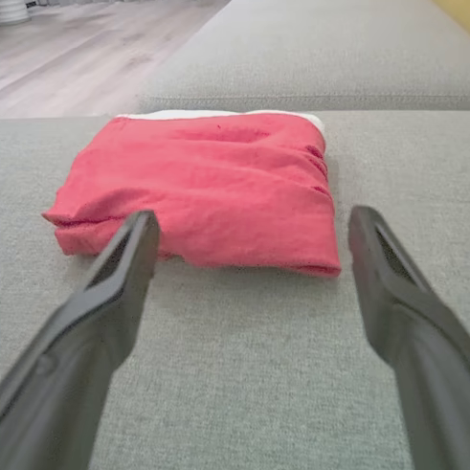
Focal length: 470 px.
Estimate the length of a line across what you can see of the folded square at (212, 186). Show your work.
True span ≈ 15.6 cm
Edge pixels: (67, 175), (331, 196)
Span in the image = √((331 - 67)² + (196 - 175)²) = 265 px
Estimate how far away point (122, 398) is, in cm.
20.3
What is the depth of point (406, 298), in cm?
8.1
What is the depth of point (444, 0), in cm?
116.3
